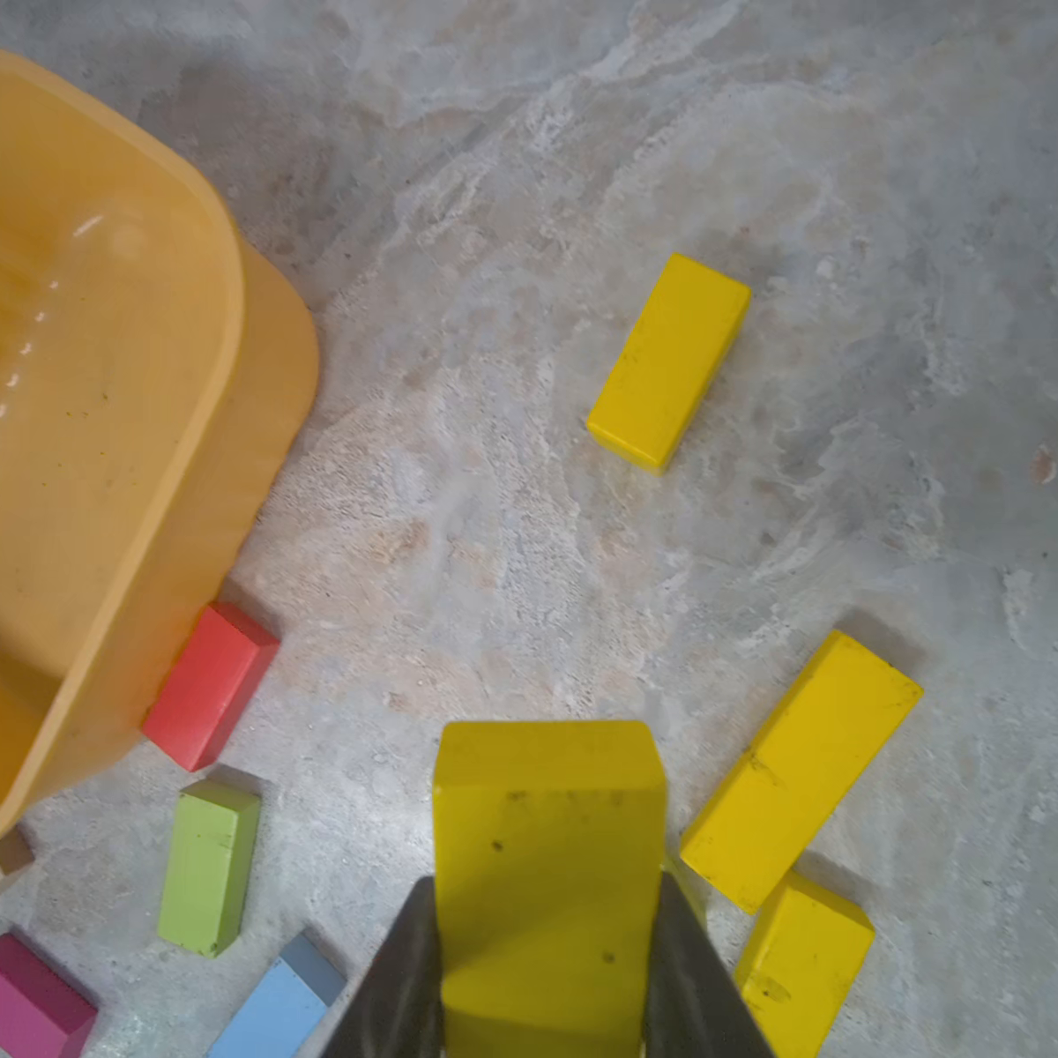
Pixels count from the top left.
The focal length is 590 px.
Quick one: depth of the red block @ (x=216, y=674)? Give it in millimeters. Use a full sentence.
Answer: The camera is separated from the red block @ (x=216, y=674) by 239 millimeters.
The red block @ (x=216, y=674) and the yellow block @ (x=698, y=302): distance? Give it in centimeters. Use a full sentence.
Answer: A straight line from the red block @ (x=216, y=674) to the yellow block @ (x=698, y=302) would be 22.4 centimeters long.
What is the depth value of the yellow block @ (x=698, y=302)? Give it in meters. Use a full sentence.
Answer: The estimated depth of the yellow block @ (x=698, y=302) from the camera is 0.191 meters.
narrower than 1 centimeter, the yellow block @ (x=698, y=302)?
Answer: No
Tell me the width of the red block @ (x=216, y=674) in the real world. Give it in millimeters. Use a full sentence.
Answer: Side to side, the width of the red block @ (x=216, y=674) is about 32 millimeters.
